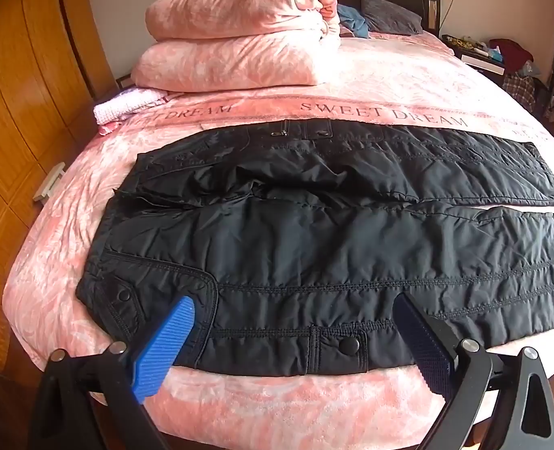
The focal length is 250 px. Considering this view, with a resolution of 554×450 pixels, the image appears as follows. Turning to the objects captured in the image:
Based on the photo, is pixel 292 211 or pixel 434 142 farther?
pixel 434 142

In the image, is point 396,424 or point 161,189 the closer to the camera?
point 396,424

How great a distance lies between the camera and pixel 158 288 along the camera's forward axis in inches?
9.52

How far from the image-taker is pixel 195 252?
0.264 metres

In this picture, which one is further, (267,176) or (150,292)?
(267,176)

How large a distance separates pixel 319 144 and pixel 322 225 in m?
0.156

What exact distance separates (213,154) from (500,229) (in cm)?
43.2

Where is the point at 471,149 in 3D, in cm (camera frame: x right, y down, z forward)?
(34.7, -13.6, 32.9)

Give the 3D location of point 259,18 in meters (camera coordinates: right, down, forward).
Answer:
(-0.058, -0.541, 0.484)

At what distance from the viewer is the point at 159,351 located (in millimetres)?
76

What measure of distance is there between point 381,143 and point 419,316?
339mm

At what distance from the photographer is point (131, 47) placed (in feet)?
4.857

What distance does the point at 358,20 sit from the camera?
1.028 metres

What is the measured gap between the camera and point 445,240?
23.7 cm

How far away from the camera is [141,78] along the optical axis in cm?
64.4

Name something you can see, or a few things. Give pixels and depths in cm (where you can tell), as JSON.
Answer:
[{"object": "folded pink duvet", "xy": [241, 32], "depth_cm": 53.3}, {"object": "dark pillow", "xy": [391, 14]}]

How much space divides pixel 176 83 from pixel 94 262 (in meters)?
0.623

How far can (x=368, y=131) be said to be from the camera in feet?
1.264
